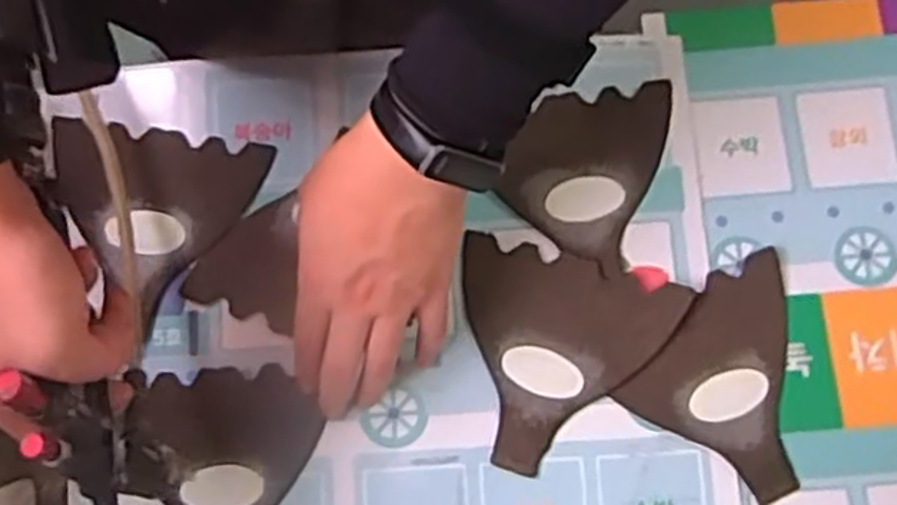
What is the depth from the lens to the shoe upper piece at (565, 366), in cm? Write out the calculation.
Opposite edges: (531, 243), (531, 477)
Physical size across the view ≈ 14.1 cm
Apparent size = 477 - 243 = 234 px
Focal length ≈ 920 px
Distance from the camera = focal length × physical size / apparent size = 920 × 14.1 / 234 = 55.4 cm
